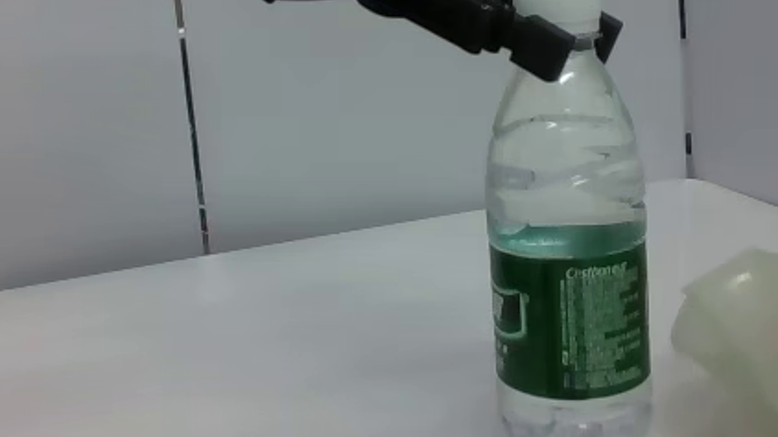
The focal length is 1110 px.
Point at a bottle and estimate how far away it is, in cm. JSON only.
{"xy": [568, 257], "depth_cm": 42.3}
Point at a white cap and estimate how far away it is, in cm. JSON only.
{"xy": [572, 8], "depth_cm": 42.5}
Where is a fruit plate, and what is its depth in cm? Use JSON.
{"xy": [769, 321], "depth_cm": 52.7}
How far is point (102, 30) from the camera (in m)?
0.818
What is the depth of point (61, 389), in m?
0.598
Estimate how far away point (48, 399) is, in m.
0.588
